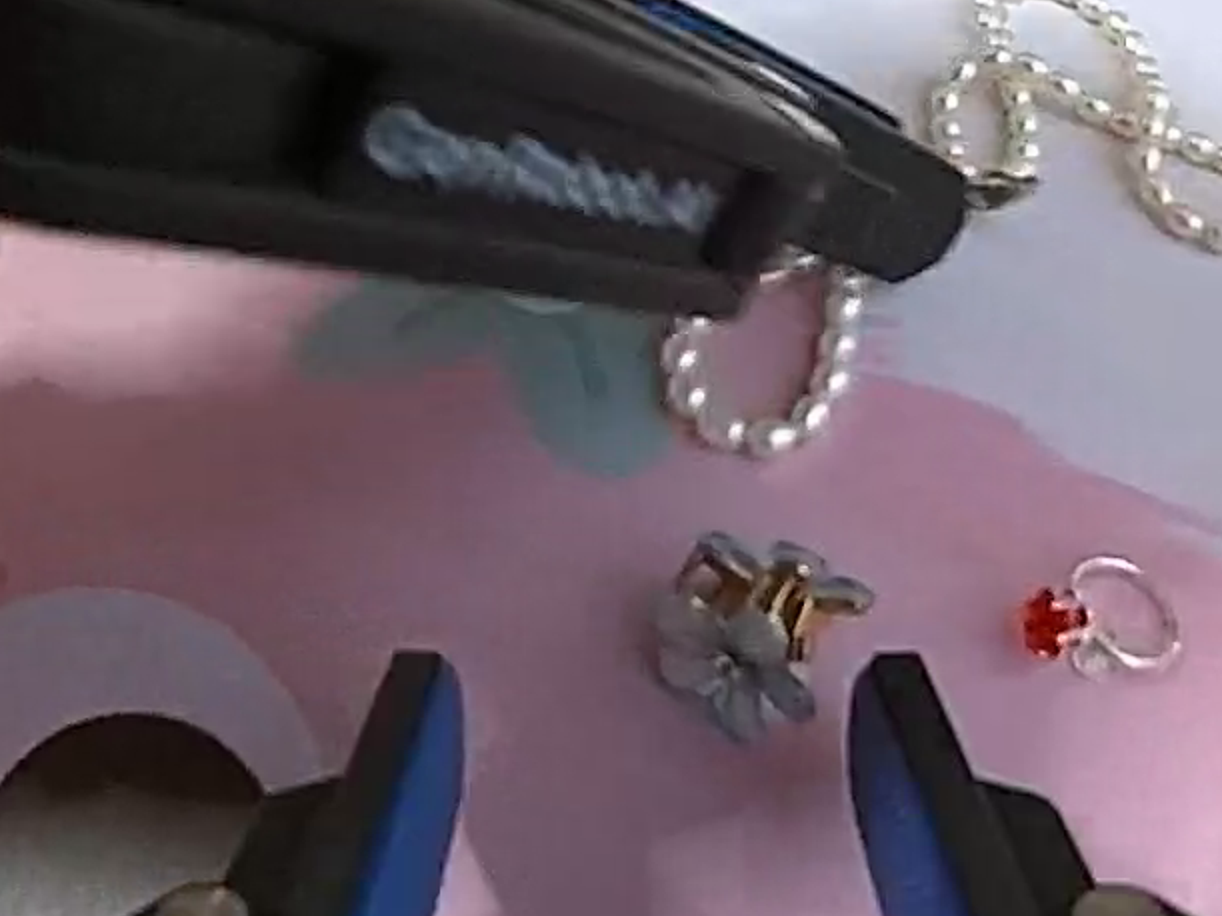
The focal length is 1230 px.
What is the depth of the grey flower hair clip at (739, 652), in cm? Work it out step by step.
Real size: about 2.2 cm
Opposite edges: (707, 715), (795, 547)
Size in pixels = sqrt((795 - 707)^2 + (715 - 547)^2) = 190 px
Depth = focal length * real size / size in pixels = 1230 * 2.2 / 190 = 14.2 cm
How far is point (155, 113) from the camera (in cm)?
6.1
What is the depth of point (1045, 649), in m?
0.132
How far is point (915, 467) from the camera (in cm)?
15.4
